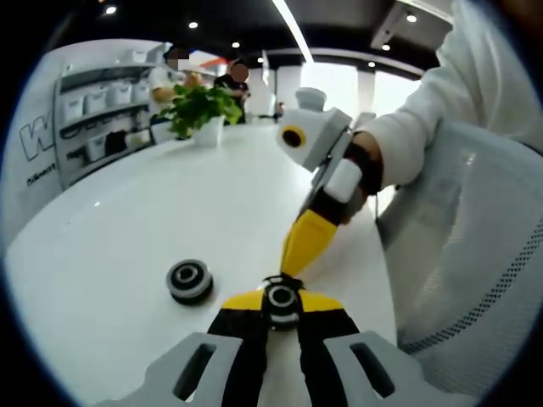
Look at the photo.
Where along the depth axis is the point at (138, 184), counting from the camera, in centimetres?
I'd say 36.8 cm.
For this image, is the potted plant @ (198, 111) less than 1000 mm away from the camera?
yes
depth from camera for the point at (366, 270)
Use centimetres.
I'd estimate 16.0 cm.
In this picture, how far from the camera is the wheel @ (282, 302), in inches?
4.5 in from the camera.
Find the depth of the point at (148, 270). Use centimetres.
Roughly 14.9 cm from the viewpoint.
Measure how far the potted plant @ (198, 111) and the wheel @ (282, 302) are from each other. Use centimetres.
Approximately 72.9 cm.
